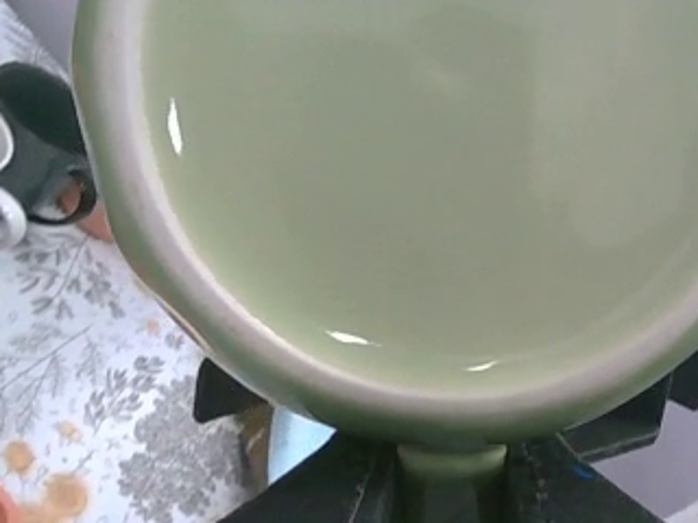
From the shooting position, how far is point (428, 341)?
0.095 m

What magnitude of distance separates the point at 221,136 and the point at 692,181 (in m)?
0.052

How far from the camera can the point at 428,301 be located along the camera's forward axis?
0.095 meters

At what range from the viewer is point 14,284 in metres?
0.663

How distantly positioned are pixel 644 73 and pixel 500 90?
0.052 ft

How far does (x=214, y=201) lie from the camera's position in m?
0.096

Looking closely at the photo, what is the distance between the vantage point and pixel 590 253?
93 mm

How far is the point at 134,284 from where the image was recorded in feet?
2.484

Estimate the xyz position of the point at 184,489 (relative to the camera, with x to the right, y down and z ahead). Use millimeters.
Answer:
(-121, 170, 651)

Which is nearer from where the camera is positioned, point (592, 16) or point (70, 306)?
point (592, 16)

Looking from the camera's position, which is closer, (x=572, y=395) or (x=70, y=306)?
(x=572, y=395)

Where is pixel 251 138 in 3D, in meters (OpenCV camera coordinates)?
(-0.010, -0.013, 0.096)

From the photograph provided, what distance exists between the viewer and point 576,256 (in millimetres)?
93

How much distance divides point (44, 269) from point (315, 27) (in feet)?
2.112

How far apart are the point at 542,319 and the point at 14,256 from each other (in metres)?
0.647

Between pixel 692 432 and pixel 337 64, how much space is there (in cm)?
80.5

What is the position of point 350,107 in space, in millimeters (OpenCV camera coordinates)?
(0, -17, 94)

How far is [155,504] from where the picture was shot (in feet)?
2.046

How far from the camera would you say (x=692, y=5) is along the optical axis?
89mm

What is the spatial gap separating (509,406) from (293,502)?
0.025m

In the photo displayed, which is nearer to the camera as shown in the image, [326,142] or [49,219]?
[326,142]
